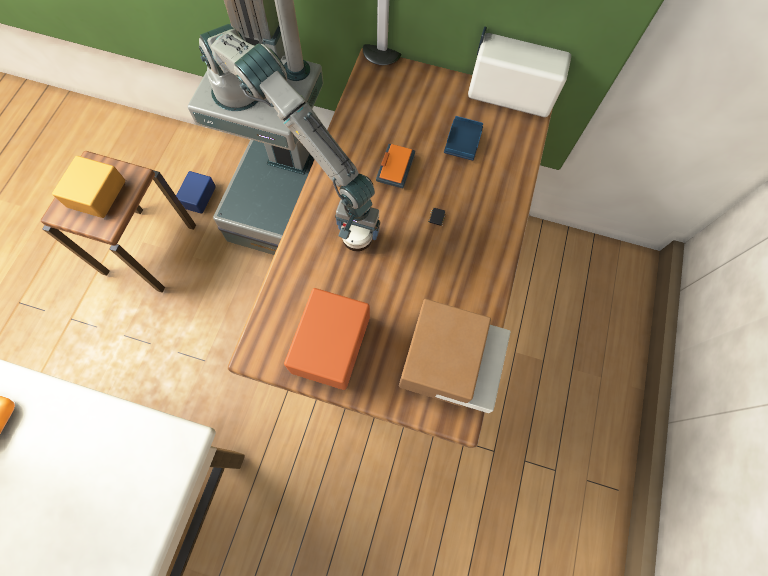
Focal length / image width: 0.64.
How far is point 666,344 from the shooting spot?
6.983 ft

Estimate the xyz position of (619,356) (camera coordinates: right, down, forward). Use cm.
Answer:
(105.8, 30.8, 222.8)

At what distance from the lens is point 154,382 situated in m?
2.13

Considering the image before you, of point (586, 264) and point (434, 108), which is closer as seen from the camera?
point (434, 108)

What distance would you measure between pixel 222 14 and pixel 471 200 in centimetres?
115.3

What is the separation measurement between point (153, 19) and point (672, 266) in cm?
243.0

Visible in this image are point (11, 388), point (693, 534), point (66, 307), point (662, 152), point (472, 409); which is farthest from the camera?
point (66, 307)

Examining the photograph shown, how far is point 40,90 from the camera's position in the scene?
267.6 cm

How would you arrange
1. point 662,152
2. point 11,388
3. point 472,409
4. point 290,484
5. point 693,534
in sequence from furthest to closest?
point 290,484 > point 662,152 > point 693,534 > point 11,388 > point 472,409

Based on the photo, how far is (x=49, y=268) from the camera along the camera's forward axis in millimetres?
2311

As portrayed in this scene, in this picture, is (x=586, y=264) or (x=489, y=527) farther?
(x=586, y=264)

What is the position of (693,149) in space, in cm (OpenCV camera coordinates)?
(112.0, -50.1, 179.4)

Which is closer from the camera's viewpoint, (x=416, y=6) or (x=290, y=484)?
(x=416, y=6)

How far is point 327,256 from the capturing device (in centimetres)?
146.0

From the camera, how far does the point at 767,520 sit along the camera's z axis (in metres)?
1.38

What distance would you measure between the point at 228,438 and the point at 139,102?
179.1 centimetres

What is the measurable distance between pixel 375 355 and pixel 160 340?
128.6cm

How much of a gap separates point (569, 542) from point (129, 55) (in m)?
2.75

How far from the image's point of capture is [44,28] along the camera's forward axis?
2.18 meters

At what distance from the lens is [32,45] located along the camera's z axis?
2407mm

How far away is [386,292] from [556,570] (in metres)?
1.36

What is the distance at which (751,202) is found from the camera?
1.88 m

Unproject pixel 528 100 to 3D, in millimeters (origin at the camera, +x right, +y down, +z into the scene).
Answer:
(468, -607, 1605)
